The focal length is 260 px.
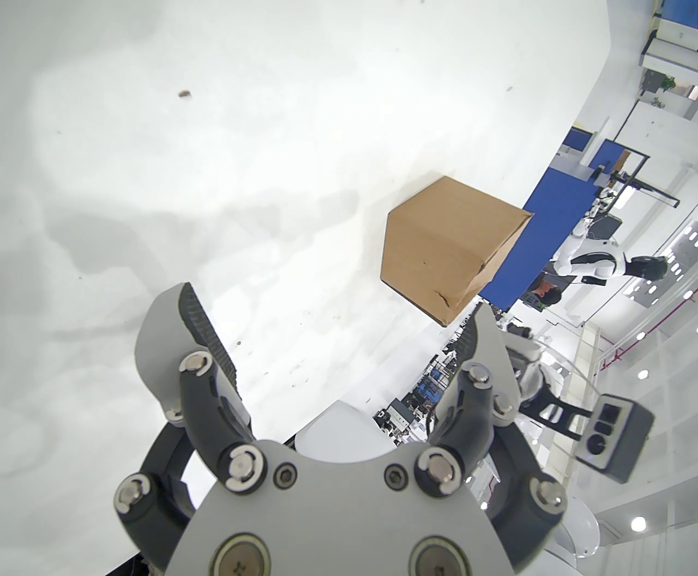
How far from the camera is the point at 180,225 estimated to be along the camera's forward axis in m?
0.101

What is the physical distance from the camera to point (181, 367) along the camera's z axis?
75 mm

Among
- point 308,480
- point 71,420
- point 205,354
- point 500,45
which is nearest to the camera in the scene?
point 308,480

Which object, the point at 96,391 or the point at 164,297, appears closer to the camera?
the point at 164,297

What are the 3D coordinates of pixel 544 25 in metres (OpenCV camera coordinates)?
(0.178, -0.234, 0.198)

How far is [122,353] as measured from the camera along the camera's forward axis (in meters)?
0.114

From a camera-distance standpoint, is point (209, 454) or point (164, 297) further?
point (164, 297)

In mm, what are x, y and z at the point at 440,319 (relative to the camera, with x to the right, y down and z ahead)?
(95, 24, 244)

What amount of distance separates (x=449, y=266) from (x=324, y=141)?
127 mm

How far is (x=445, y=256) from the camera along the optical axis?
0.194 meters

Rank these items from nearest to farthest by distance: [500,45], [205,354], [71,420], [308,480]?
[308,480] < [205,354] < [71,420] < [500,45]

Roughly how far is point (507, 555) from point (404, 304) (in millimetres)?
345

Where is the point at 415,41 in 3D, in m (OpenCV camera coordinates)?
(0.038, -0.128, 0.124)

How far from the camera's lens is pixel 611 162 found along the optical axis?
78.60 inches

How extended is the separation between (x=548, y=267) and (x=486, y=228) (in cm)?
248.9

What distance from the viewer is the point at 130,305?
0.344 ft

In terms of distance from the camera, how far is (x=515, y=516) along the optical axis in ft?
0.191

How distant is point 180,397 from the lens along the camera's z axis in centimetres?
7.0

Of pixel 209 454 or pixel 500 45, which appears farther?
pixel 500 45

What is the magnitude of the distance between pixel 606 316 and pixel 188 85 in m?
8.861

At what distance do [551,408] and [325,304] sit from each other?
0.281 meters

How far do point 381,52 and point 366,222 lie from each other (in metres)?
0.098

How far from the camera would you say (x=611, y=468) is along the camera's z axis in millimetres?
183
